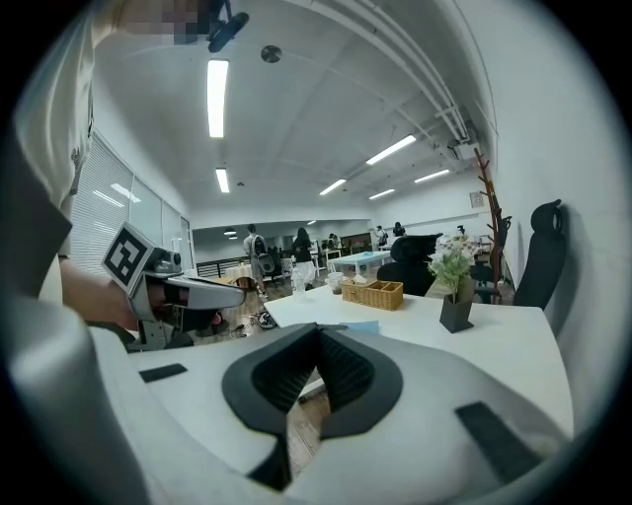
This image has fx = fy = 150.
What's the camera depth reading for pixel 248,163? Tell me briefly.
=> Approximately 3.46 meters.
What's farther from the viewpoint: pixel 200,286 or pixel 248,155? Tell me briefly.
=> The farther one is pixel 248,155.
I need to know if pixel 306,129 is closer than 5 meters to the camera. (yes/no)
=> Yes.
how about pixel 270,205, is it farther than 2 meters from the camera
(yes/no)
=> Yes.
